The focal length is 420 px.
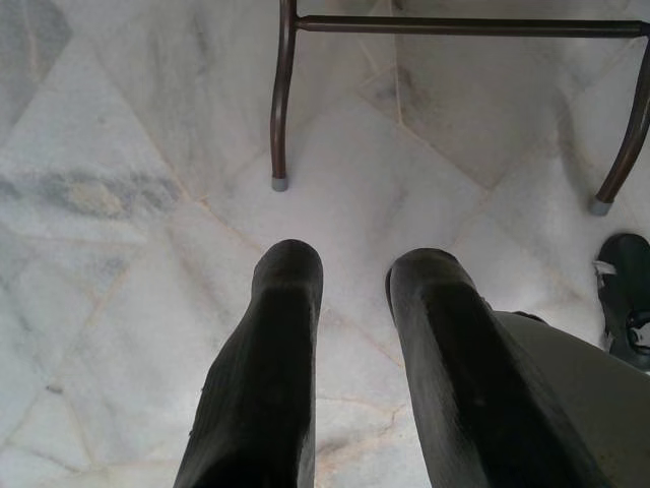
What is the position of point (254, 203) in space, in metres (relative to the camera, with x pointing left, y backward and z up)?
(0.113, -0.645, 0.060)

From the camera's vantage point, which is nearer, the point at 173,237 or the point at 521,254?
the point at 521,254

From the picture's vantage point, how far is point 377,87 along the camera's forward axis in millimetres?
615

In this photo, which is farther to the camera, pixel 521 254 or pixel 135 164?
pixel 135 164

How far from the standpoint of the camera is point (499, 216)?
59.9 centimetres

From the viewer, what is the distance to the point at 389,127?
0.614 meters

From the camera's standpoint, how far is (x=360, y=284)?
62.8 cm

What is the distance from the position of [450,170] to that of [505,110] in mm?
115

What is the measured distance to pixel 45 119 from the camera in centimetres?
69.8

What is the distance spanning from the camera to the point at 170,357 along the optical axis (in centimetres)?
67.9

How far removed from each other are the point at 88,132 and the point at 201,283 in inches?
12.45

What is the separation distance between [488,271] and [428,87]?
0.930ft

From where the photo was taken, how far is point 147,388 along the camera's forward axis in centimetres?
68.8

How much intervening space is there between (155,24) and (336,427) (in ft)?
2.303

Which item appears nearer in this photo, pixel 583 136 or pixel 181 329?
pixel 583 136

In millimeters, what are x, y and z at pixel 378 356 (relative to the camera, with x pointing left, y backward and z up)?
(-78, -630, -173)

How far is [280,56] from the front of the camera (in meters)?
0.513

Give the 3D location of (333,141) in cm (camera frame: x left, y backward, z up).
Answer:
(-1.0, -62.5, 15.2)

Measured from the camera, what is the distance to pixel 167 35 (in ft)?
2.166

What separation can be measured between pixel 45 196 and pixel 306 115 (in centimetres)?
46.9

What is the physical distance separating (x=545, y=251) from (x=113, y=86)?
0.723 metres
